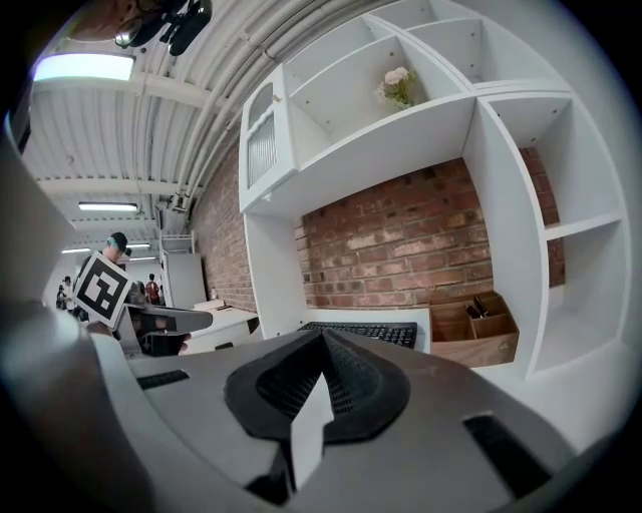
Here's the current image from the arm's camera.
Checking: how far is the point at (374, 306) from my camera right now, in centimetres? Just the number. -> 56.8
how far away is the point at (199, 149) from the camera in this shot
[centimetres] Just the number. -> 148.4
Guess how far the point at (211, 333) is from the lens. [centimetres] Just the number. -> 76.8
From this vantage point, how far off is the point at (213, 190), in centimetres? Just the number. -> 172.9
The point at (211, 333) is how far from the point at (456, 229), in centimetres? Just the number. -> 132.7
